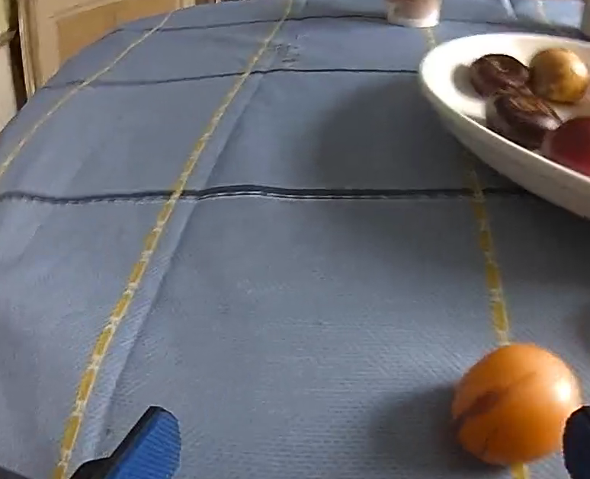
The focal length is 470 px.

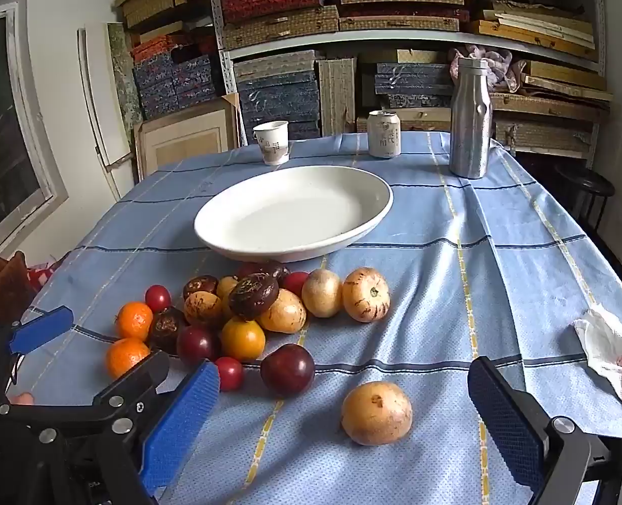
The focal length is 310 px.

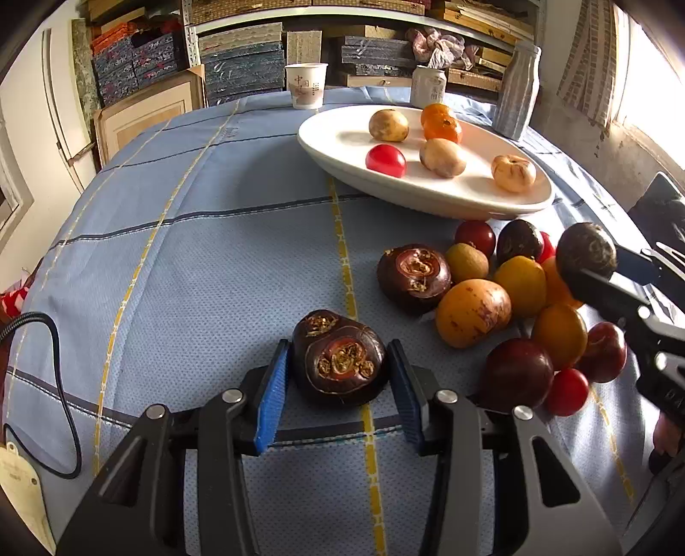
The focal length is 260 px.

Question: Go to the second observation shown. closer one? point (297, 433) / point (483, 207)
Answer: point (297, 433)

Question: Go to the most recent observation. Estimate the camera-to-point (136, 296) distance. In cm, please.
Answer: 14.6 centimetres

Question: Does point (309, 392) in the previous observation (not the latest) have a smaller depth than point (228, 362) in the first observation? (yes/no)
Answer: no

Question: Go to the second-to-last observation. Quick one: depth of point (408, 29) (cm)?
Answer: 105.3 centimetres

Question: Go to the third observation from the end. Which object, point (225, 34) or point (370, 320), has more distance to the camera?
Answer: point (225, 34)

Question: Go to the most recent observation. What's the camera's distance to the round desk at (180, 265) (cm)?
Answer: 16.3 centimetres

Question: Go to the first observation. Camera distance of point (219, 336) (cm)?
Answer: 17.8 centimetres

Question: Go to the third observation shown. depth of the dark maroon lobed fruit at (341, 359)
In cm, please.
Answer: 10.4 centimetres

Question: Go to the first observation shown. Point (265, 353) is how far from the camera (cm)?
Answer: 17.0 centimetres

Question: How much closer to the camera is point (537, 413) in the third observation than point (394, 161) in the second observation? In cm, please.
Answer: 46.8 centimetres

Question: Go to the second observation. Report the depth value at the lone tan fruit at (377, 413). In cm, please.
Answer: 16.3 centimetres

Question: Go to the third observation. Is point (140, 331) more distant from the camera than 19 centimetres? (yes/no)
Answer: no

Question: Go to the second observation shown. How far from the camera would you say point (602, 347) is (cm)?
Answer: 17.2 centimetres

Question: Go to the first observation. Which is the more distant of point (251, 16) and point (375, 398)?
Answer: point (251, 16)

